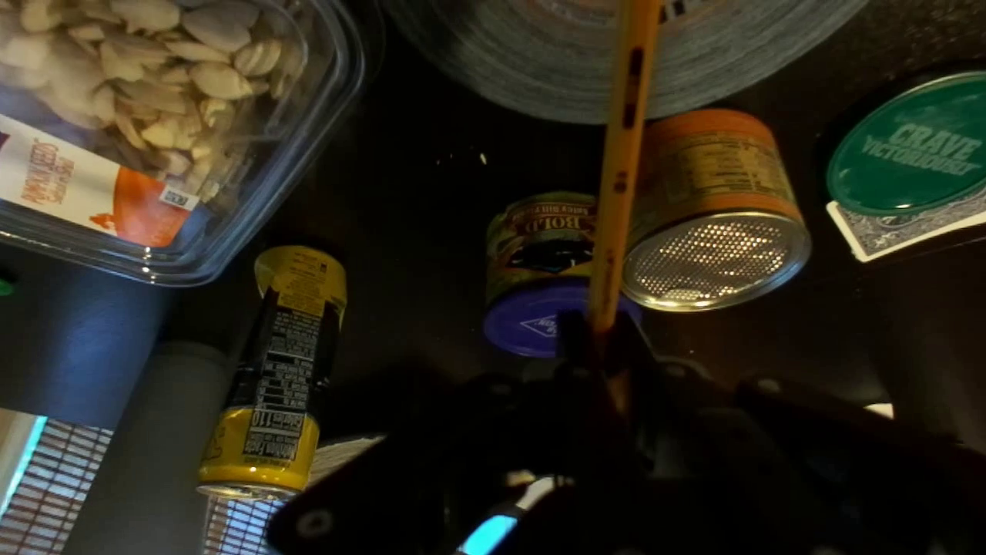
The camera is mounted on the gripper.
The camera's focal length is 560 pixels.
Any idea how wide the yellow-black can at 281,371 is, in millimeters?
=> approx. 46 millimeters
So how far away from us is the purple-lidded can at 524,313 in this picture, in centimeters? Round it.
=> approx. 30 centimeters
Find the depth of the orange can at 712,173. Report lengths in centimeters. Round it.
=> approx. 24 centimeters
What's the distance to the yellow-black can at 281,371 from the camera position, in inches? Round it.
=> approx. 12 inches
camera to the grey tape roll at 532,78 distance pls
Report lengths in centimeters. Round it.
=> approx. 19 centimeters
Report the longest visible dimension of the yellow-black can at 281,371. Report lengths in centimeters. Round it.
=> approx. 14 centimeters
